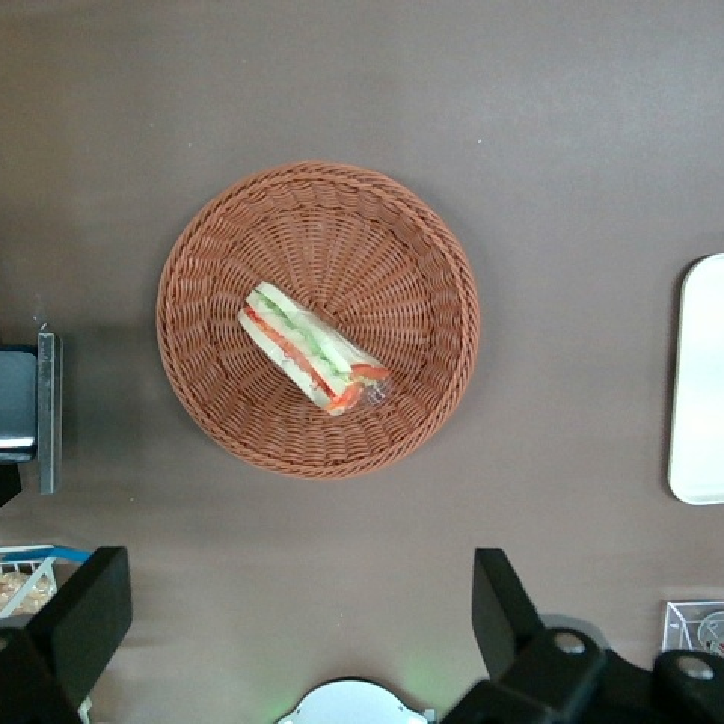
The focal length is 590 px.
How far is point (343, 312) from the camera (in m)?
0.563
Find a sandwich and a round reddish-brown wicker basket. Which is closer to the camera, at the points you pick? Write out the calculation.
Sandwich: at (312, 347), depth ≈ 49.3 cm
Round reddish-brown wicker basket: at (207, 411), depth ≈ 56.2 cm
Depths: 49.3 < 56.2
Answer: sandwich
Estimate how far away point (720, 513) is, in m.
0.634
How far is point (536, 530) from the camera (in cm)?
64.5
